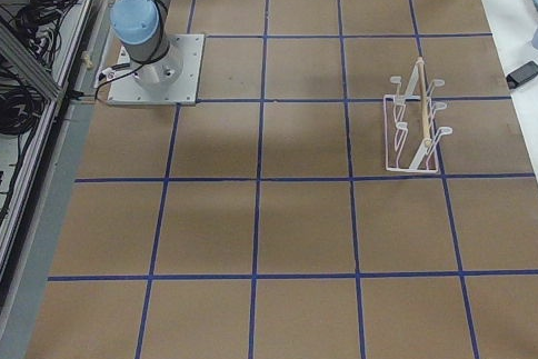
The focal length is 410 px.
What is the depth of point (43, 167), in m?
1.942
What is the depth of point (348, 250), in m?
0.971
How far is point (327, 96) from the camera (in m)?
1.188
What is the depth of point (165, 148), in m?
1.110
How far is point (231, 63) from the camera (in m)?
1.250
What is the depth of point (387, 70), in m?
1.229
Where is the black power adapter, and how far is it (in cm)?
(531, 69), 129.9 cm
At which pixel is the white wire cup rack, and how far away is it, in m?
(411, 136), 1.118 m
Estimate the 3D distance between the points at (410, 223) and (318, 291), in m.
0.275
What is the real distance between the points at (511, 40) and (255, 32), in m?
0.858
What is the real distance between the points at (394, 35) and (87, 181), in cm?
97.8
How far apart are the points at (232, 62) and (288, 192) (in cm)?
45.2
